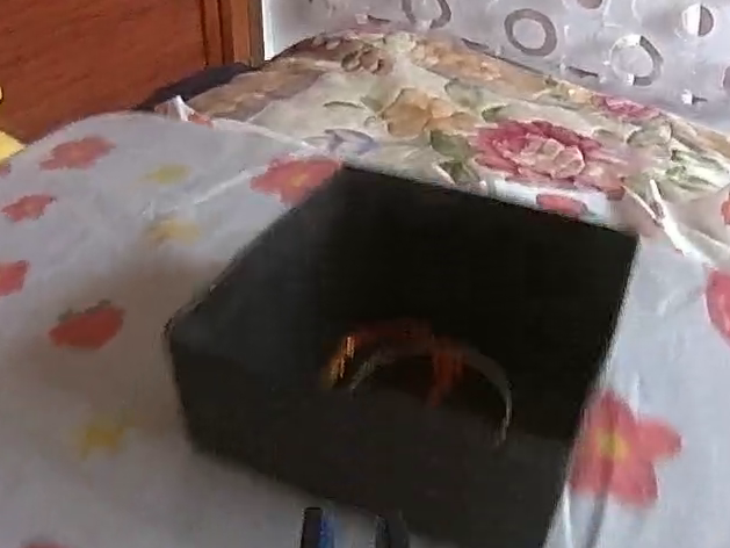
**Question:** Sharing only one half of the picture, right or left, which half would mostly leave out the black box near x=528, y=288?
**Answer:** left

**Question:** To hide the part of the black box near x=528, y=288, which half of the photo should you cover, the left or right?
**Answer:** right

